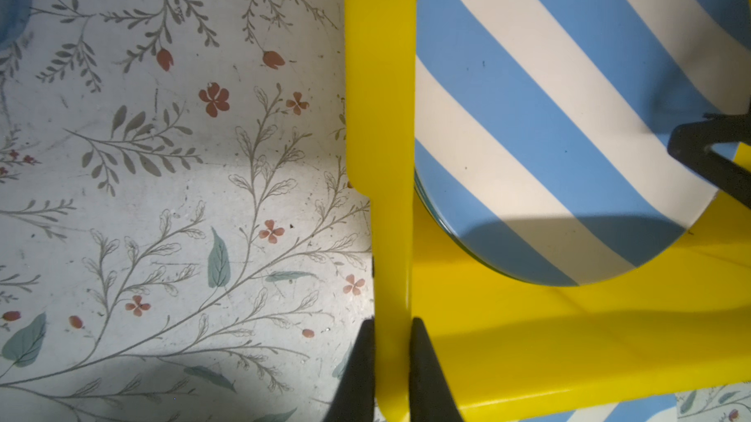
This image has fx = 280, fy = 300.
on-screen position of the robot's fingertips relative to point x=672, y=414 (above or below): Above
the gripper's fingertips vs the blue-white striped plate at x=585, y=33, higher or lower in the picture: Lower
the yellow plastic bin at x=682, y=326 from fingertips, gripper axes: Right by 140 millimeters, down by 31 millimeters, forward by 25 millimeters
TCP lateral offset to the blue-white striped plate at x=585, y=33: Right by 101 millimeters
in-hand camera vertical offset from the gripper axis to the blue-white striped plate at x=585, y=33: Up by 85 millimeters
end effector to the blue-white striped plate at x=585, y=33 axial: 94 millimeters
